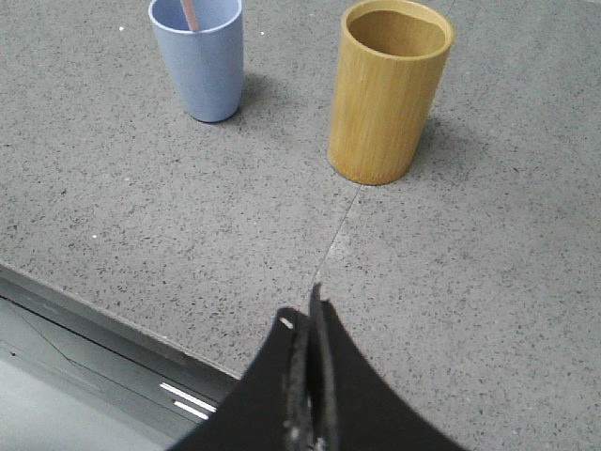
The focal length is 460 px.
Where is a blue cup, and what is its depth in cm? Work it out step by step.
Location: (205, 58)
Endpoints: (164, 61), (242, 61)
Apparent span = 242 − 164 = 78 px
Real span ≈ 6.8 cm
Depth = focal length × real span ÷ apparent span = 460 × 6.8 ÷ 78 = 40.1 cm
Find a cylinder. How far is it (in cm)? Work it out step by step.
Location: (395, 41)
Endpoints: (336, 87), (433, 97)
Apparent span = √((433 − 336)² + (97 − 87)²) = 98 px
Real span ≈ 7.4 cm
Depth = focal length × real span ÷ apparent span = 460 × 7.4 ÷ 98 = 34.7 cm
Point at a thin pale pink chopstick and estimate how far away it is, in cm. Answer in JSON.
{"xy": [192, 23], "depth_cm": 36.1}
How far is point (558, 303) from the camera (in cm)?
35.0
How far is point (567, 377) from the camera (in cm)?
31.6
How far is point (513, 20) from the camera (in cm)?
59.4
